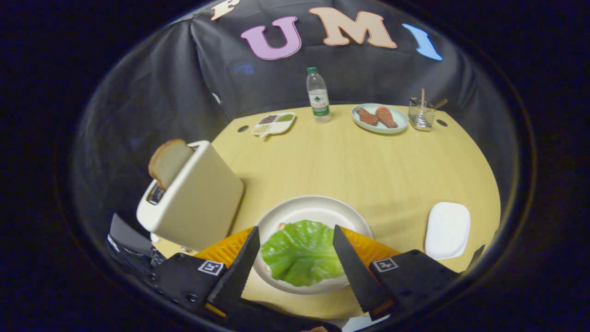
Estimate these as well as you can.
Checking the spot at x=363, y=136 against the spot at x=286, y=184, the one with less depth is the spot at x=286, y=184.
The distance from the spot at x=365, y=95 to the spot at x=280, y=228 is 79cm.
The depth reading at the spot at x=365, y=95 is 64cm.
